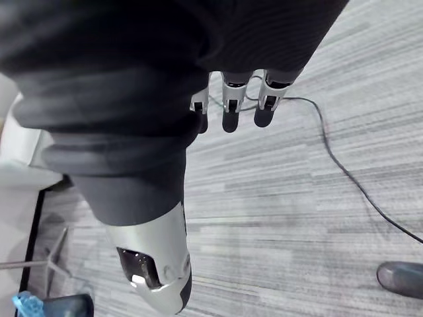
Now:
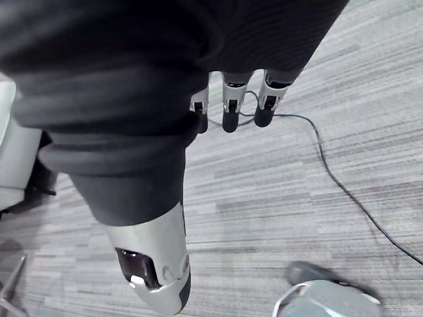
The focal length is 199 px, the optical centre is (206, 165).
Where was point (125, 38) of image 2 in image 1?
on the gripper
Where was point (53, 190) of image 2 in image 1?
hidden
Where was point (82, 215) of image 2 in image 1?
hidden
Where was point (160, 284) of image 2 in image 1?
on the gripper
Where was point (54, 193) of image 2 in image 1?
hidden
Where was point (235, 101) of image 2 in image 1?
on the gripper
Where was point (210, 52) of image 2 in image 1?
on the gripper
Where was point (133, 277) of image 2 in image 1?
on the gripper
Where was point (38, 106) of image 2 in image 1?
on the gripper
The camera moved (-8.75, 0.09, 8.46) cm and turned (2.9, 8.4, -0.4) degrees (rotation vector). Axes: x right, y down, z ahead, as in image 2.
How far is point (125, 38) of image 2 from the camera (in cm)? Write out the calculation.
Match in image 1: it moves with the camera, so can't triangulate
Depth ≈ 4.0 cm
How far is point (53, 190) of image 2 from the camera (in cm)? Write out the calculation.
Match in image 1: hidden, so can't triangulate
Depth ≈ 119.3 cm
